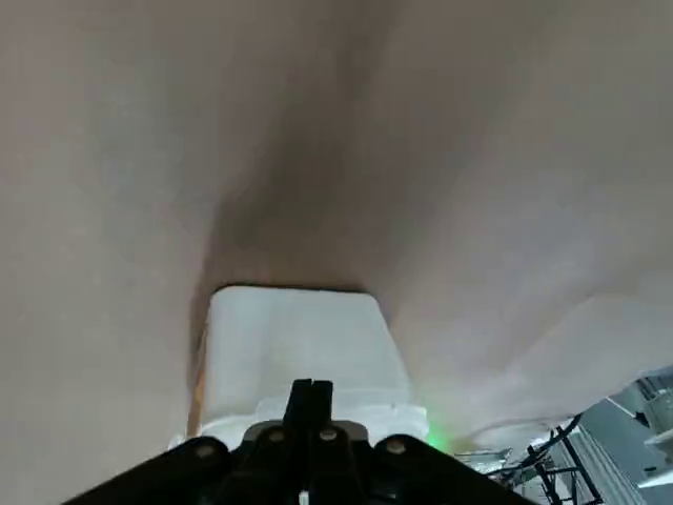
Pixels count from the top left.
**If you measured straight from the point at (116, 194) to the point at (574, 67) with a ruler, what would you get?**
0.261 metres

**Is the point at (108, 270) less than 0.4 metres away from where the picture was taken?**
yep

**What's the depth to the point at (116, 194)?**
0.223 metres

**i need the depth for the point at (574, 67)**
0.221 metres

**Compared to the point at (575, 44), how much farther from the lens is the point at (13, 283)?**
0.044 metres

